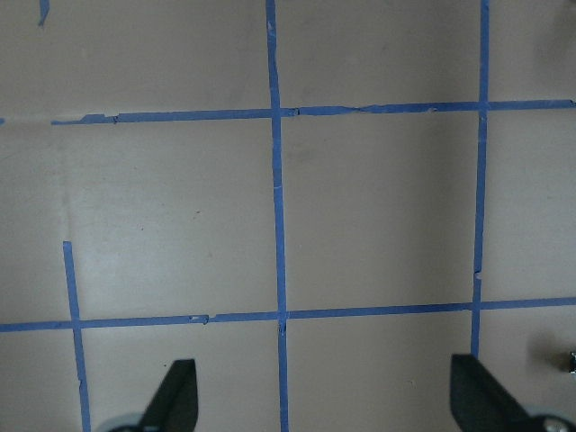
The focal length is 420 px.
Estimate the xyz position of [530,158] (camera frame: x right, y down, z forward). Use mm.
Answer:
(281, -65, 493)

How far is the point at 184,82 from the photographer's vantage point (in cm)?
46.4

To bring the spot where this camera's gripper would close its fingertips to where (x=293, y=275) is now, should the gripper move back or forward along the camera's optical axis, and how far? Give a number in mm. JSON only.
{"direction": "forward", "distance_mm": 341}

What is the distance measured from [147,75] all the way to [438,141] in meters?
0.340

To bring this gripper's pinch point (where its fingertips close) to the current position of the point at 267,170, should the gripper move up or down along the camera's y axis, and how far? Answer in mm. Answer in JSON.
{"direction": "up", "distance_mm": 110}

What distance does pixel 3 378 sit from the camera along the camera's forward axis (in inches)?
19.79

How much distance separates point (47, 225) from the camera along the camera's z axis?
479 mm

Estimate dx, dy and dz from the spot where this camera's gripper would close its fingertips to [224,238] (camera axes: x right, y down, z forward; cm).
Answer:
(-9.2, -3.0, 33.1)

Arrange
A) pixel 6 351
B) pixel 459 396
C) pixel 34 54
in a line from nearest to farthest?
pixel 459 396 → pixel 34 54 → pixel 6 351

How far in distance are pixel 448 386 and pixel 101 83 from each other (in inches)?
21.81

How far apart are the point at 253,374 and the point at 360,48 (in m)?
0.409

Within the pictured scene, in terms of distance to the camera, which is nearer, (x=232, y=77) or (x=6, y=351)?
(x=232, y=77)

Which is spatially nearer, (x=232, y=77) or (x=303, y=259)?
(x=232, y=77)

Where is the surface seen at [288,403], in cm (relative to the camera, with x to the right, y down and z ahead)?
(-0.6, 24.0, 52.4)

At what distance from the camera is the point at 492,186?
19.50 inches

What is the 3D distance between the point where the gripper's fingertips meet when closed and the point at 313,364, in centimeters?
38.0

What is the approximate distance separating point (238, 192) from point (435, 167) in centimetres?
23.3

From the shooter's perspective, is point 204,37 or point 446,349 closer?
point 204,37

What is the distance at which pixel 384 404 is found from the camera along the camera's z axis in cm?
52.9

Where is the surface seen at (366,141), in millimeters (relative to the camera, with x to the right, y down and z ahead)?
(85, -83, 482)

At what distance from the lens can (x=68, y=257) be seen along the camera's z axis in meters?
0.485

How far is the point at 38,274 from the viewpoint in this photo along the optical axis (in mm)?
487

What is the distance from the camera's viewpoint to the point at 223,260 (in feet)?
1.621

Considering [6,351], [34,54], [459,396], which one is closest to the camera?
[459,396]

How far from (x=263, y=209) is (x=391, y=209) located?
5.96 inches

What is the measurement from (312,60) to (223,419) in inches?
17.66

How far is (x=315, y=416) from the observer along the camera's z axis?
20.79 inches
